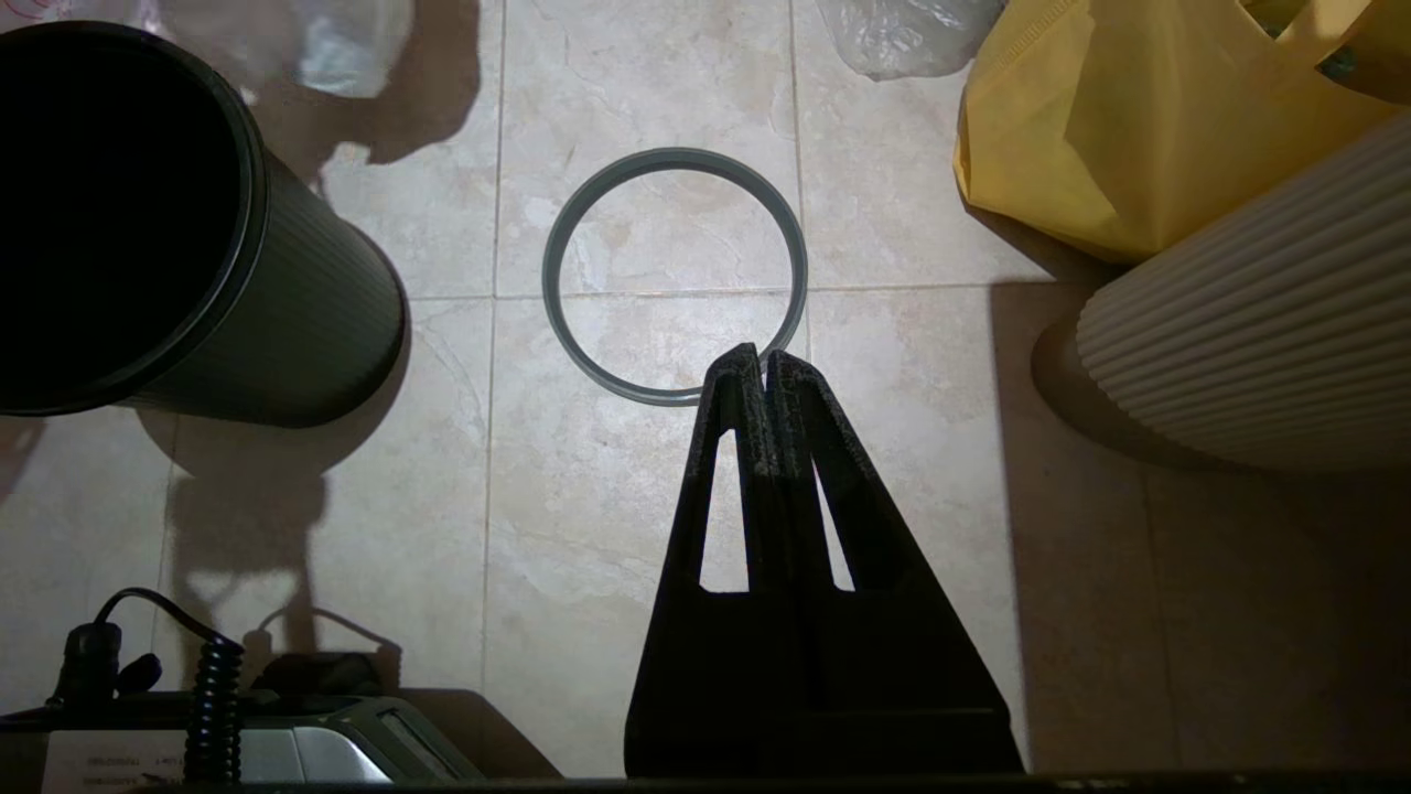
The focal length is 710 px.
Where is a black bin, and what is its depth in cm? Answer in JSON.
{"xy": [203, 301], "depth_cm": 42.7}
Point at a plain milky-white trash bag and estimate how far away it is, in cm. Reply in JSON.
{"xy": [898, 36], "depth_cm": 70.2}
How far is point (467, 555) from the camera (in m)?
0.656
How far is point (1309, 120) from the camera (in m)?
0.376
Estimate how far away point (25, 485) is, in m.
0.671
